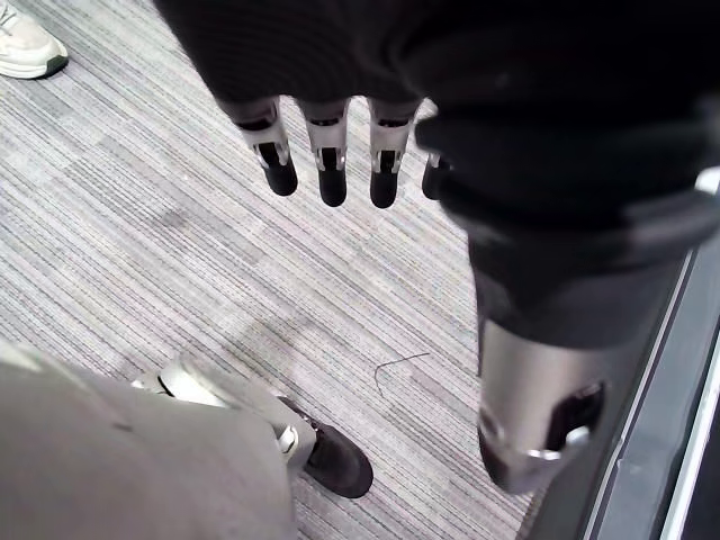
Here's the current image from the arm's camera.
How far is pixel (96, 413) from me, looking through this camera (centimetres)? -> About 11.5 cm.
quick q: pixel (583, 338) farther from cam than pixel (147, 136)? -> Nope
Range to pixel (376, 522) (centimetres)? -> The camera is 47.8 cm from pixel (376, 522).
